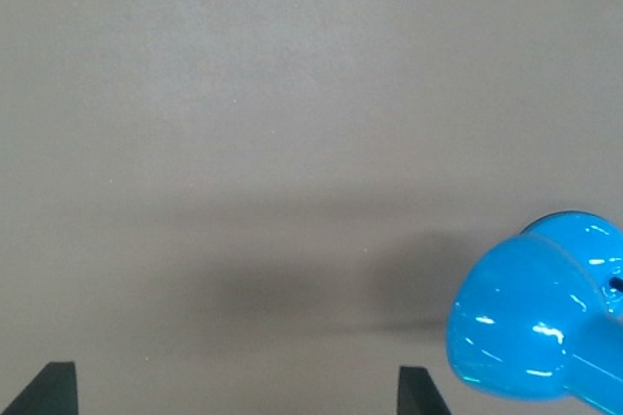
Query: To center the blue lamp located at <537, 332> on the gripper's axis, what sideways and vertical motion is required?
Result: In gripper coordinates, pointing the fingers straight at the blue lamp located at <537, 332> calls for a shift of 17 cm to the right and 5 cm down.
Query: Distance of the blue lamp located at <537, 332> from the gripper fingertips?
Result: The fingertips are 24 cm from the blue lamp located at <537, 332>.
